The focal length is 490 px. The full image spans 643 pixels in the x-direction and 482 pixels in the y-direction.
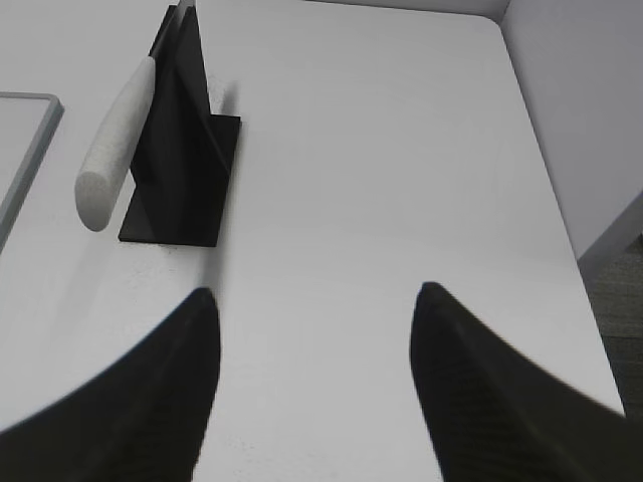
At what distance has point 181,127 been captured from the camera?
385mm

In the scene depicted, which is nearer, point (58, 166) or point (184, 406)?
point (184, 406)

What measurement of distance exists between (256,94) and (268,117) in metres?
0.038

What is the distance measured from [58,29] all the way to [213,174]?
29.2 cm

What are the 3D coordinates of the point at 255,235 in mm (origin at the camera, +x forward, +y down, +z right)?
(422, 11, -58)

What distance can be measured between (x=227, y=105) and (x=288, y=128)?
7.1 cm

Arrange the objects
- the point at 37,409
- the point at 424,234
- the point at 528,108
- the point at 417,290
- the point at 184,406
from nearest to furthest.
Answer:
the point at 184,406 < the point at 37,409 < the point at 417,290 < the point at 424,234 < the point at 528,108

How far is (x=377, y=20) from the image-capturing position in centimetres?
62.7

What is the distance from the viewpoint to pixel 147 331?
364 mm

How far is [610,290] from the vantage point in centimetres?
131.8

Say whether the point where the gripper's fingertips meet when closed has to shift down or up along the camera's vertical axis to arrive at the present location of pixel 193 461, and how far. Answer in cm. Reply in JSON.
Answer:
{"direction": "down", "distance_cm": 2.2}

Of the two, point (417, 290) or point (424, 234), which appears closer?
point (417, 290)

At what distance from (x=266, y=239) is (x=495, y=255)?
0.198 metres

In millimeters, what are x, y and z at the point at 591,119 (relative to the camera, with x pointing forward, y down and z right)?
(435, -89, 234)

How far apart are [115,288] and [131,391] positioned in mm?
335

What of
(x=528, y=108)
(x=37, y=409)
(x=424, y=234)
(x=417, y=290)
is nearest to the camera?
(x=37, y=409)

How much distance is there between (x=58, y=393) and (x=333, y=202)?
25.6cm

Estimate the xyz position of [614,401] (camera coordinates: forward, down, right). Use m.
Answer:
(0.361, 0.130, 0.211)

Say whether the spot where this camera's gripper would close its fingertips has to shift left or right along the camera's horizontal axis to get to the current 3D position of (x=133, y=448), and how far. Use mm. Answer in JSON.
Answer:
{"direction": "left", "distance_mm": 24}

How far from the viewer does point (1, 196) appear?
1.375 feet

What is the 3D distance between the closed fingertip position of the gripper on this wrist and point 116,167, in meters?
0.189

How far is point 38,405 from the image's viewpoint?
32.9 cm

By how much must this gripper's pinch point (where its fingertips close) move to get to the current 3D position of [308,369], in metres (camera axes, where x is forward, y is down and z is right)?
(0.235, 0.081, -0.009)

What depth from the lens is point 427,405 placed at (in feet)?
0.359

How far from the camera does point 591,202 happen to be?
0.425 meters

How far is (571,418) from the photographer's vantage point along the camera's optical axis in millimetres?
68

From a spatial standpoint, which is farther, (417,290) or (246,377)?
(417,290)
